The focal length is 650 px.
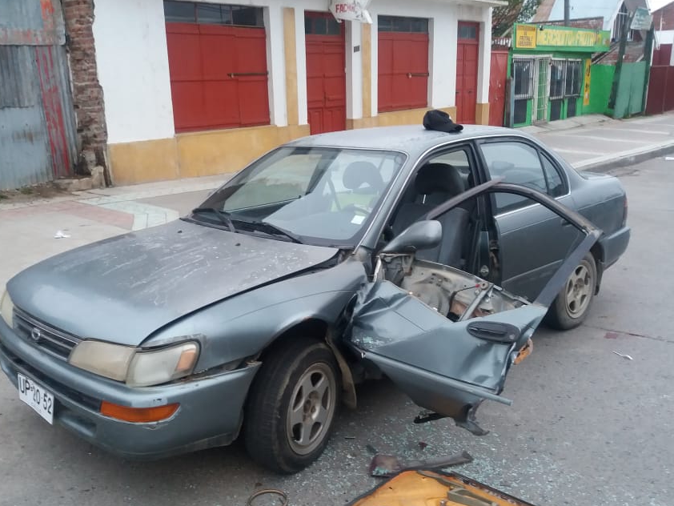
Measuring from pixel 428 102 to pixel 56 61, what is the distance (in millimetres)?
9851

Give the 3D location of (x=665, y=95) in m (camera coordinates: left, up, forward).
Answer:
(-14.06, 6.72, 28.42)

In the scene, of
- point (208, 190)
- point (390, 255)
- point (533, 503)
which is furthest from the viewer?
point (208, 190)

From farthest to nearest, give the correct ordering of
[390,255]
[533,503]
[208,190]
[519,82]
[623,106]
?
[623,106] > [519,82] > [208,190] > [390,255] > [533,503]

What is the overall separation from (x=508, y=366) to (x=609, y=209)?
3.03 metres

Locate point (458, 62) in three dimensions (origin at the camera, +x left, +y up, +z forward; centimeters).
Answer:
(-327, 515, 1784)

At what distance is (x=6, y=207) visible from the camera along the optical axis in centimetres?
869

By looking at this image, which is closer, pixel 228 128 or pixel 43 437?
pixel 43 437

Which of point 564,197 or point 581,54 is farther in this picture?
point 581,54

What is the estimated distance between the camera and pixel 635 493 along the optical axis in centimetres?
305

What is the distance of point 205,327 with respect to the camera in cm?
276

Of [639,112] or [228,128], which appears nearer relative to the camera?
[228,128]

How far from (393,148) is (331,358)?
4.73 ft

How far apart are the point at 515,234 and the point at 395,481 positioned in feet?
6.43

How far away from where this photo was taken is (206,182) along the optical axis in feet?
36.2

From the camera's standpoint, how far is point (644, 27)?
26.2m

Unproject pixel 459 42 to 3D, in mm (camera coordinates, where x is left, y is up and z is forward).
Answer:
(-3271, 5631, 17740)

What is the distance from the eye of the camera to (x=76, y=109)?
999 cm

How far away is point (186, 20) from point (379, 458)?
31.9 feet

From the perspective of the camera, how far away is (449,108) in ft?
57.6

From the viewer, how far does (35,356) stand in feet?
9.87

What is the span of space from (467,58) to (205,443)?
17.0 m

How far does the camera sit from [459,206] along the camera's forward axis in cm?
405
